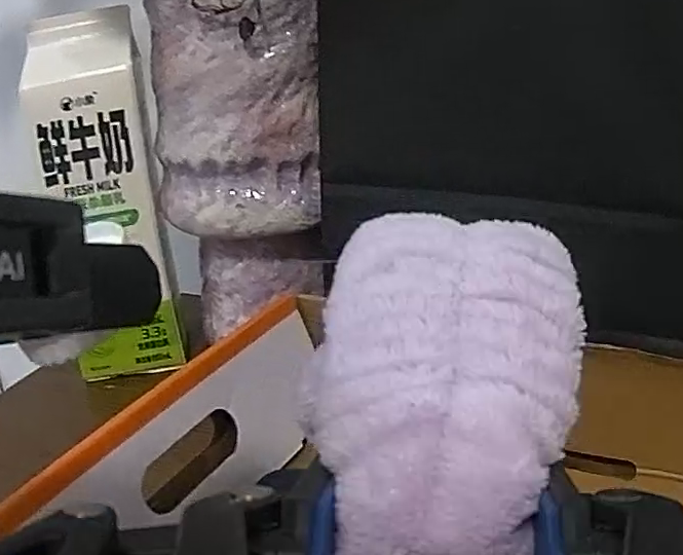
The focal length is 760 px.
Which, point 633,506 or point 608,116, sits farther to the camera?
point 608,116

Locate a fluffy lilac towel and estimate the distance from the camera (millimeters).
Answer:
(450, 404), 120 millimeters

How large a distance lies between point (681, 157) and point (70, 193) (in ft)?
1.12

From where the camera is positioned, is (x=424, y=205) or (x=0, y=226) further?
(x=424, y=205)

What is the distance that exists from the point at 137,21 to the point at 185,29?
195 mm

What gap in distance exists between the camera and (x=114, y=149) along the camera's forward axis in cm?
43.8

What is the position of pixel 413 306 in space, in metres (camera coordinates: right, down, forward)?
(0.013, 0.005, 0.137)

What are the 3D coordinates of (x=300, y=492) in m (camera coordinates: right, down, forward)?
(-0.007, 0.032, 0.110)

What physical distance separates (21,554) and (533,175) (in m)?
0.31

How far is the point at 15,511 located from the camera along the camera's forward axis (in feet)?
0.83

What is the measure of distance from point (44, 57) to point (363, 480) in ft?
1.32

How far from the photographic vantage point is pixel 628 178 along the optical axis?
13.01 inches

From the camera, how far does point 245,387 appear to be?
1.211 ft

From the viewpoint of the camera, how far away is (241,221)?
43.1 cm

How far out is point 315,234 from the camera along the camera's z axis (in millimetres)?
459

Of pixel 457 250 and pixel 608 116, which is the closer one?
pixel 457 250

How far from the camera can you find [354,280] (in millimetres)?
148

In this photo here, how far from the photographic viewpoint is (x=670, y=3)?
0.954 ft
